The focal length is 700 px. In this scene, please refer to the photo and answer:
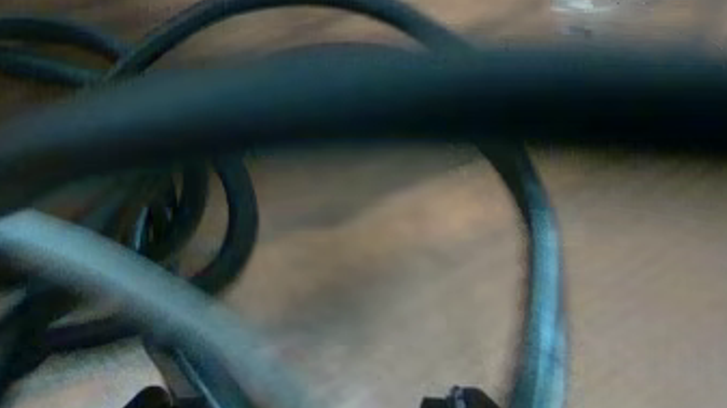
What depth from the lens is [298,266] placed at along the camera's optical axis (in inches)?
6.11

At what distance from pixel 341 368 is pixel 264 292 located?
0.03m

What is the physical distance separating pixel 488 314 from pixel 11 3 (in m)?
0.13

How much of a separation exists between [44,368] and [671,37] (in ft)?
0.60

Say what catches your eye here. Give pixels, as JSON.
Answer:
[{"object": "white cable", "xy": [50, 251]}, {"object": "blurred thick black strand", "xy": [592, 100]}]

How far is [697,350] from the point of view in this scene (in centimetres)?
20.1

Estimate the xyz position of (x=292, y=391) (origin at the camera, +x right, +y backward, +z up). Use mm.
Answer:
(-16, -153, -41)

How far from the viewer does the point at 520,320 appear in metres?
0.18

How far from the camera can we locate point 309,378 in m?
0.15

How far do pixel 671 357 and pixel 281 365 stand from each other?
11.1 centimetres

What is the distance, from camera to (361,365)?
16.0 centimetres

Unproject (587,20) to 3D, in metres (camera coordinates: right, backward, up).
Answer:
(0.060, -0.193, 0.050)

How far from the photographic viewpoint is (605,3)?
7.70 inches

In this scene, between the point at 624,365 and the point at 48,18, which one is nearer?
the point at 48,18

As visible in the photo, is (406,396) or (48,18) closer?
(48,18)

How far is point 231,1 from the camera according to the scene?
0.15 m

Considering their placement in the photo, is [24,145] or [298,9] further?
[298,9]

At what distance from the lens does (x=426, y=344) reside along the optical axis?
0.17 meters
